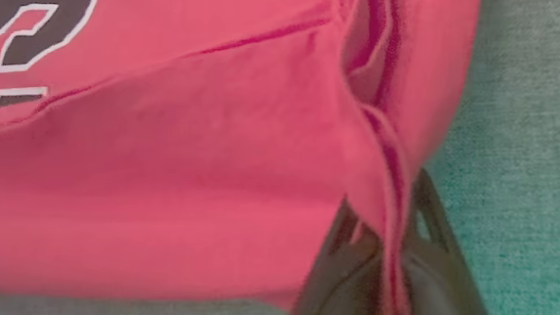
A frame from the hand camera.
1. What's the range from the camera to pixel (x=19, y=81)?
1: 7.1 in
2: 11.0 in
1
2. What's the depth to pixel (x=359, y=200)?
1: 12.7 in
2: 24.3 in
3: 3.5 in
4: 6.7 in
3
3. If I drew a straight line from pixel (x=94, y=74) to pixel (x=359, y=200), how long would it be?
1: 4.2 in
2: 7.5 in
1
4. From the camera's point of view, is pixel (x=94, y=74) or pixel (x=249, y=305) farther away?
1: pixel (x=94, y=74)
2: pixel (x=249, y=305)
1
